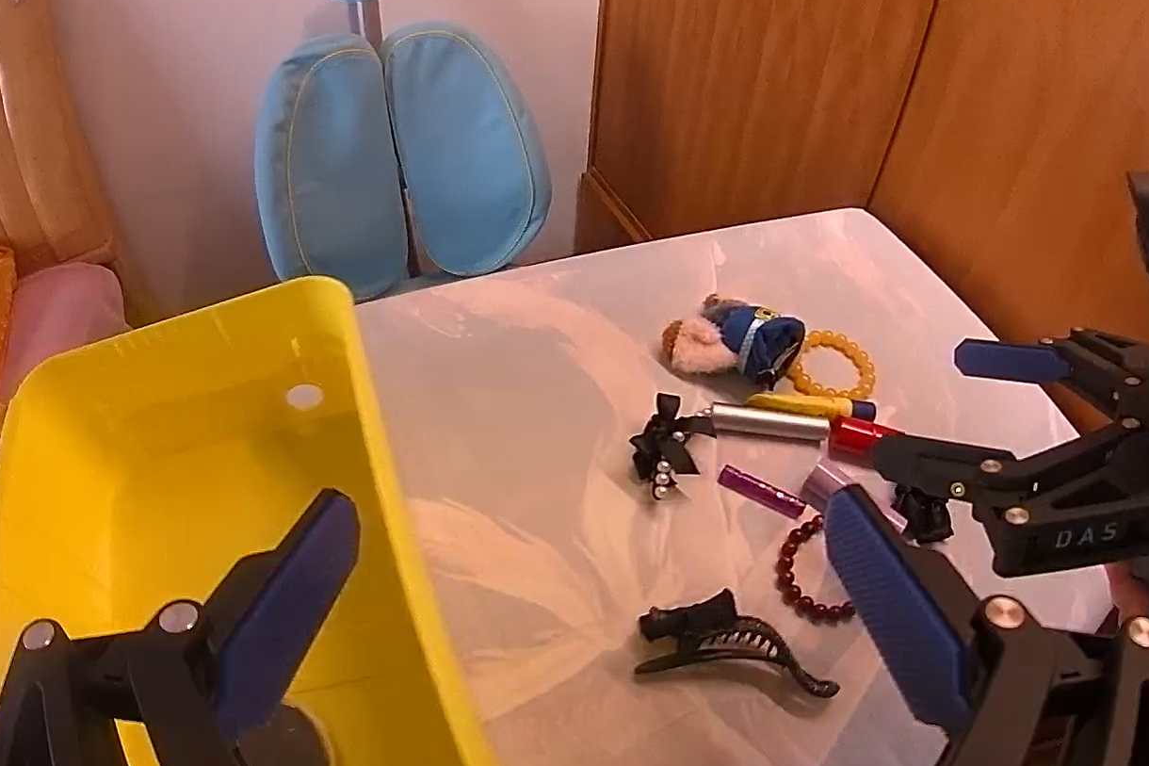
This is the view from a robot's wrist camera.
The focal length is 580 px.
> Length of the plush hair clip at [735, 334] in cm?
That's around 10.0cm.
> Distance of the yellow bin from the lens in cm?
Approximately 31.2cm.
